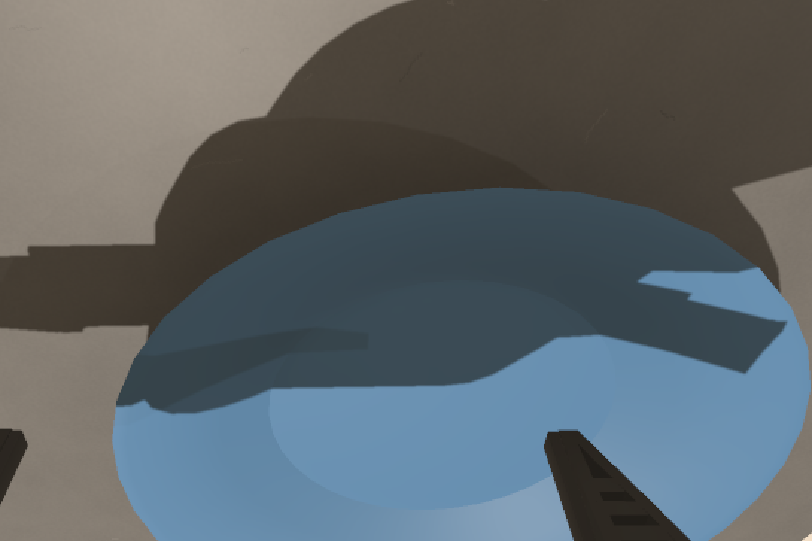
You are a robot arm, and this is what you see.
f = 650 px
Q: how far are the fingertips from the plate @ (453,386)?
About 50 millimetres.
How far is pixel (423,169) from where the fingertips are?
About 62 millimetres.
In gripper-forward terms, how far away is pixel (43,215) from the tips?
About 28 millimetres.
